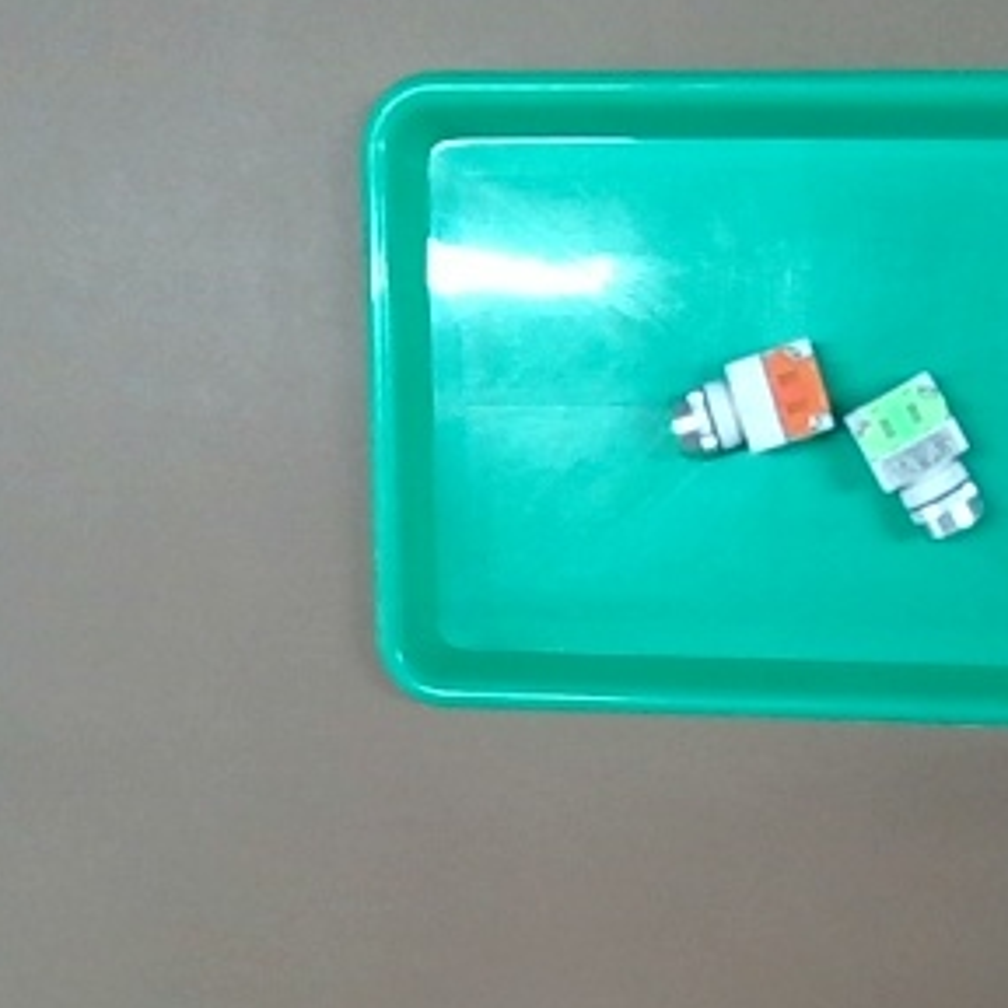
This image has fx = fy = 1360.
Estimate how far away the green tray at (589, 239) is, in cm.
53.2
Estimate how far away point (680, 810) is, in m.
0.61
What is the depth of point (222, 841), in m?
0.63
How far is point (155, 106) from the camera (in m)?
0.56
